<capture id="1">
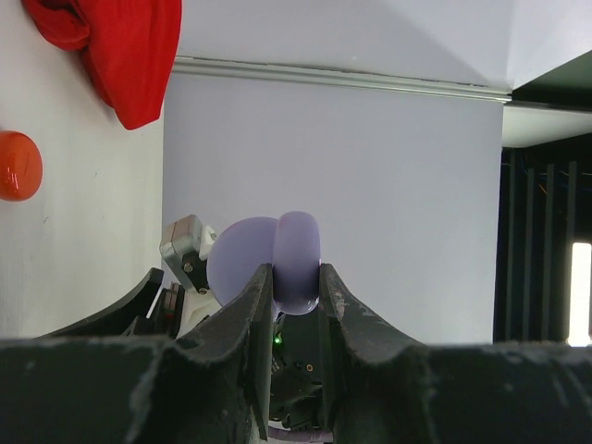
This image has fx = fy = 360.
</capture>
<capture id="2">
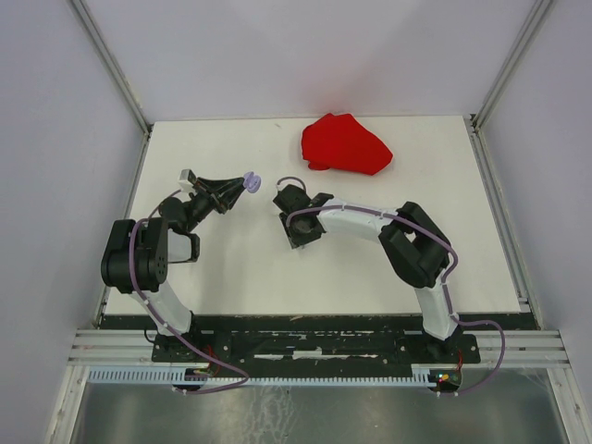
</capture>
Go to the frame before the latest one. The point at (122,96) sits sixteen inches from the camera.
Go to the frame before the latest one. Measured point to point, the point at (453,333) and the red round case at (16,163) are forty-two inches apart.
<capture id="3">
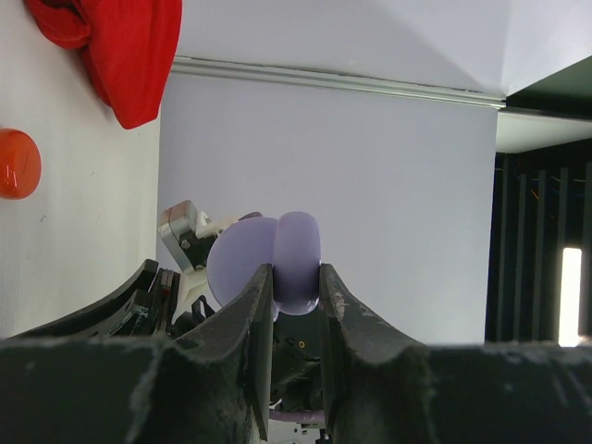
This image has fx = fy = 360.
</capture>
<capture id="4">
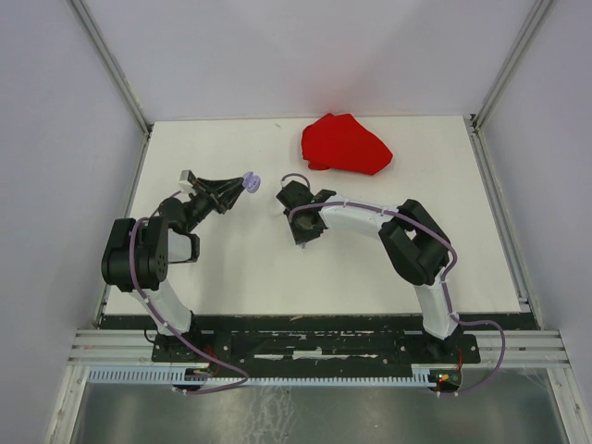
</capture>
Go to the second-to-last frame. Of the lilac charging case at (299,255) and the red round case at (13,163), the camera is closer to the lilac charging case.
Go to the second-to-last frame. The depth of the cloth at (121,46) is thirteen inches.
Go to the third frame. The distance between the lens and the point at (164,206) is thirty-four inches.
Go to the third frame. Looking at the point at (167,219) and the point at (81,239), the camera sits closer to the point at (167,219).
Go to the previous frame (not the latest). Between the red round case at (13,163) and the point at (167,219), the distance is four inches.
